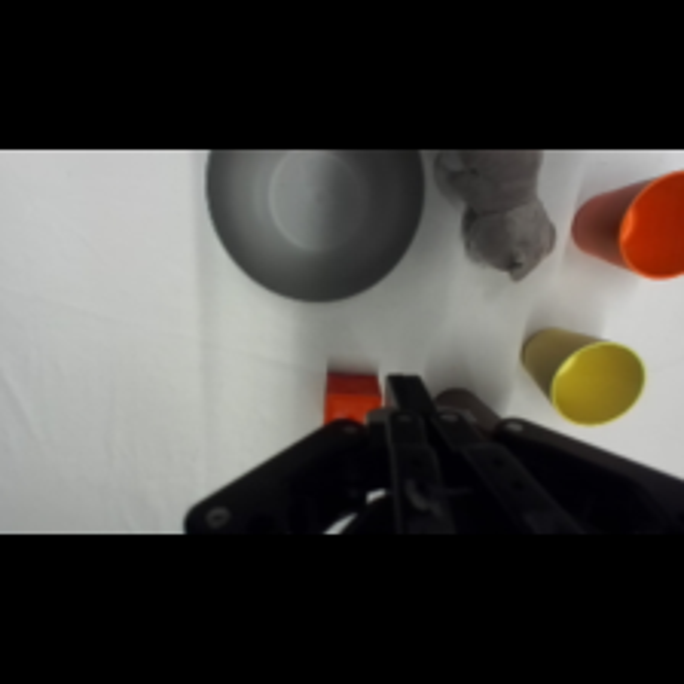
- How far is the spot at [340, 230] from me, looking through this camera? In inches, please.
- 14.1 inches
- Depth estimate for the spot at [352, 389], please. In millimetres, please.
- 371 millimetres
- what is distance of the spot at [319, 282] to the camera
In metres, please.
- 0.340 metres
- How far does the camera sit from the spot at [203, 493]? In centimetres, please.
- 45.6 centimetres
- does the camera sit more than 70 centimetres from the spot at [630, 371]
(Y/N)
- N
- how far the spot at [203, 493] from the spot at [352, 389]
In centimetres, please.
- 24.5 centimetres
